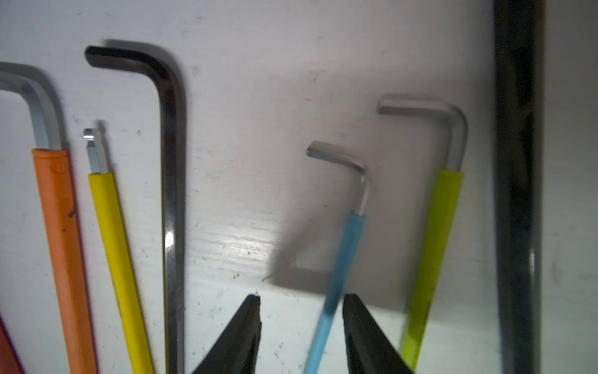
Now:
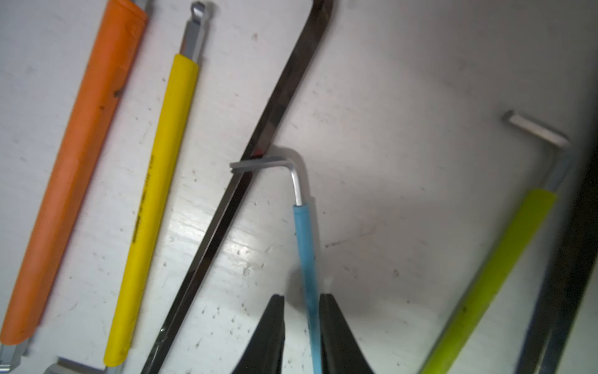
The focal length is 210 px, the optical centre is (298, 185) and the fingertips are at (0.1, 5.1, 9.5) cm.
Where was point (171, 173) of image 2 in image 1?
[128, 257]
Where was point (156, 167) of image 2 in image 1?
[112, 260]
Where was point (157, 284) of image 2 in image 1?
[155, 340]
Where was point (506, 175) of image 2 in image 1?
[408, 162]
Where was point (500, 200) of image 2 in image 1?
[412, 189]
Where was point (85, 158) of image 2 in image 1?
[70, 267]
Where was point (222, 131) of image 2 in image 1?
[149, 212]
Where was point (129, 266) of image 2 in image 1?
[127, 333]
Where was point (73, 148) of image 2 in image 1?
[59, 264]
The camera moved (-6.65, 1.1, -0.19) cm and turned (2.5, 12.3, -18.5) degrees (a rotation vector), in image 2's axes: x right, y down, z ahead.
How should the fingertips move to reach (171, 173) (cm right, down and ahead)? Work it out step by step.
Same point in image 1: (128, 257)
Lens distortion: small
Without the rotation = (128, 257) rotated by (-2.5, -12.3, 18.5) degrees = (12, 205)
Shift in x = 12 − 171 = -159 px
Pixels from centre = 12 − 298 = -286 px
Depth = (focal length × move right − pixels from centre × move ahead) / shift = (210 × (-6.65) − (-286) × (-0.19)) / (-159) = (-1396.5 − 54.34) / (-159) = -1450.84 / (-159) = 9.1 cm
Right of the camera = (x − centre x) × depth / focal length = (171 − 298) × 9.1 / 210 = -5.5 cm
Down from the camera = (y − centre y) × depth / focal length = (173 − 185) × 9.1 / 210 = -0.5 cm
Offset = (right, down, depth) − fingertips = (-5.5, -0.5, 9.1) − (0.1, 5.1, 9.5) = (-5.6, -5.6, -0.4) cm
Between the fingers? no
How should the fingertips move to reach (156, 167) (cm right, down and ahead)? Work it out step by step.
Same point in image 1: (112, 260)
Lens distortion: small
Without the rotation = (112, 260) rotated by (-2.5, -12.3, 18.5) degrees = (-15, 202)
Shift in x = -15 − 156 = -171 px
Pixels from centre = -15 − 298 = -313 px
Depth = (focal length × move right − pixels from centre × move ahead) / shift = (210 × (-6.65) − (-313) × (-0.19)) / (-171) = (-1396.5 − 59.47) / (-171) = -1455.97 / (-171) = 8.5 cm
Right of the camera = (x − centre x) × depth / focal length = (156 − 298) × 8.5 / 210 = -5.7 cm
Down from the camera = (y − centre y) × depth / focal length = (167 − 185) × 8.5 / 210 = -0.7 cm
Offset = (right, down, depth) − fingertips = (-5.7, -0.7, 8.5) − (0.1, 5.1, 9.5) = (-5.8, -5.8, -1.0) cm
Between the fingers? no
